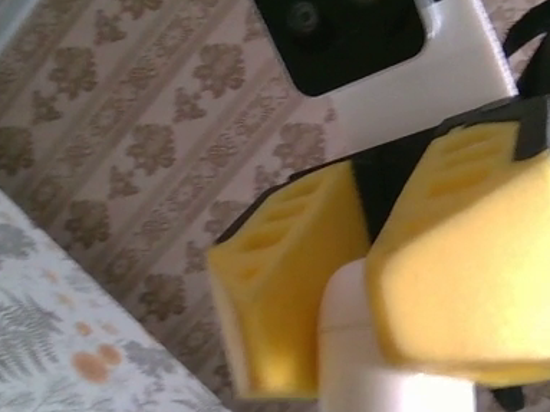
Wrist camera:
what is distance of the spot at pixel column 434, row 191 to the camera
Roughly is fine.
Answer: About 9 cm.
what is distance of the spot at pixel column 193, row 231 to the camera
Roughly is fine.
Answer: About 74 cm.
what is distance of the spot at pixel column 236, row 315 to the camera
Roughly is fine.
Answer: About 9 cm.
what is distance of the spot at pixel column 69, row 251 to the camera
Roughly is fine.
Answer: About 78 cm.
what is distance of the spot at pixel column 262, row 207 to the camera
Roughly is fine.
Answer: About 13 cm.
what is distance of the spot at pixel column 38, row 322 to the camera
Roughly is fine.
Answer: About 57 cm.
